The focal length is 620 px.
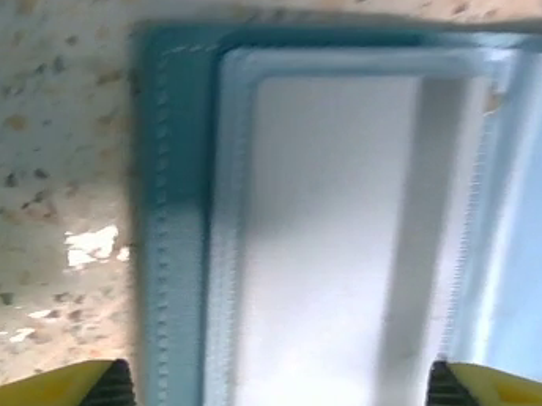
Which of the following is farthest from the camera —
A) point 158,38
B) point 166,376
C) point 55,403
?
point 166,376

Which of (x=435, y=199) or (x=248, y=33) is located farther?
(x=435, y=199)

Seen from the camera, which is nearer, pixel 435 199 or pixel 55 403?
pixel 55 403

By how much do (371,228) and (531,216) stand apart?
5.1cm

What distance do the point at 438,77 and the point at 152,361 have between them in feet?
0.26

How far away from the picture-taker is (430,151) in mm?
125

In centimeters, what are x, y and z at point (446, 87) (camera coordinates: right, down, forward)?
(3.5, -2.3, 12.1)

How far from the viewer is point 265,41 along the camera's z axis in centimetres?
10.6

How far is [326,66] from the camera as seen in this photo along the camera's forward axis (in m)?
0.11

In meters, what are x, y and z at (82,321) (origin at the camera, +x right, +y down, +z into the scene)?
(-0.035, 0.022, 0.115)

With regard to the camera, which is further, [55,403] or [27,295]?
[27,295]

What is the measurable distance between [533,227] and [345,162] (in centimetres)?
6.4

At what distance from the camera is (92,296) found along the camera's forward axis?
114 millimetres

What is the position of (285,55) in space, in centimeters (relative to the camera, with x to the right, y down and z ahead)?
(0.3, -2.5, 10.5)

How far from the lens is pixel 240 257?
115 millimetres

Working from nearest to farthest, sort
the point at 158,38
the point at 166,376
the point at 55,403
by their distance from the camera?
the point at 55,403
the point at 158,38
the point at 166,376

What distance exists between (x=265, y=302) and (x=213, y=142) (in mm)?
34

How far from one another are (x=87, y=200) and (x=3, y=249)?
0.052ft

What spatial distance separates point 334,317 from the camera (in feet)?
0.42

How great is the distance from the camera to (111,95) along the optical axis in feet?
0.34

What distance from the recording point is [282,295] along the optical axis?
0.398 feet

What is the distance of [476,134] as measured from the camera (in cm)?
13.0

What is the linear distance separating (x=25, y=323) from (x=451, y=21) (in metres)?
0.10
